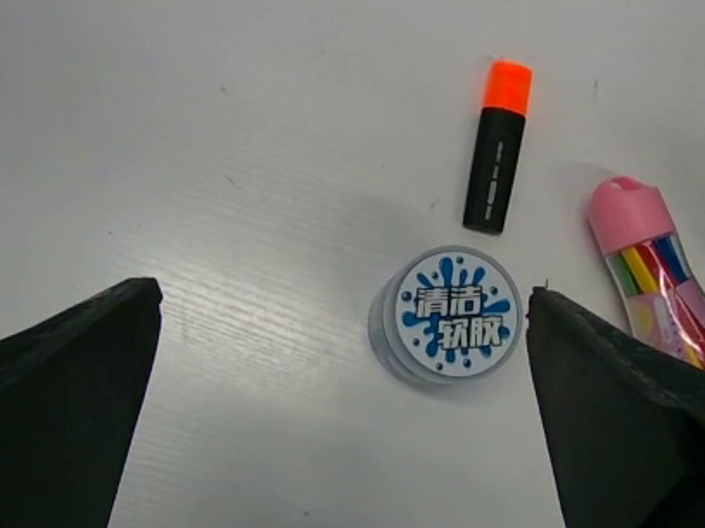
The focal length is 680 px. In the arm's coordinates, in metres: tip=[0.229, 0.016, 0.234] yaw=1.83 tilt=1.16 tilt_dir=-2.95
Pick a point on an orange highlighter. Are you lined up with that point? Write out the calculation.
Orange highlighter: at (501, 121)
Where the gripper would land if it went straight down: (294, 367)
Offset right in the image ≈ 0.115 m
Offset up in the image ≈ 0.142 m
Image right, in the arm's axes = (cos(yaw), sin(yaw)) = (cos(1.83), sin(1.83)) = (-0.256, 0.967)
Image up, in the arm's axes = (-sin(yaw), cos(yaw)) = (-0.967, -0.256)
Move = offset right · image right + offset up · image up = 0.115 · (-0.256, 0.967) + 0.142 · (-0.967, -0.256) = (-0.167, 0.075) m
Target = tip + move = (0.229, 0.016) + (-0.167, 0.075) = (0.062, 0.091) m
Length of the move = √((-0.167)² + 0.075²) = 0.183 m
Lined up (within 0.02 m)? 0.183 ≥ 0.02, so no
